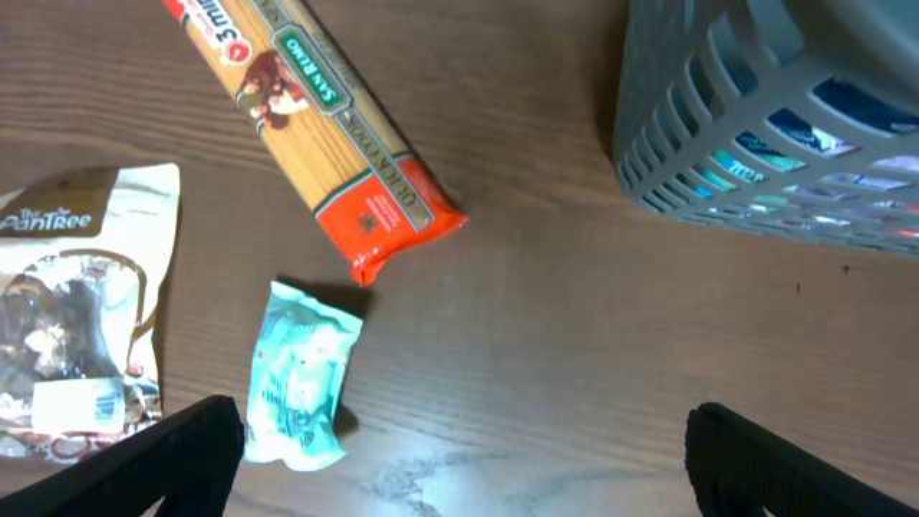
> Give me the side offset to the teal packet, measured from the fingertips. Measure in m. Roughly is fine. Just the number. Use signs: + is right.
-0.11
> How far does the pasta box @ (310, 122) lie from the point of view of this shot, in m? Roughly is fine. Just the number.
0.33
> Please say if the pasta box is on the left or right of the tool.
left
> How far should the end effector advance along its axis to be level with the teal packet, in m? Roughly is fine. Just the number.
0.17
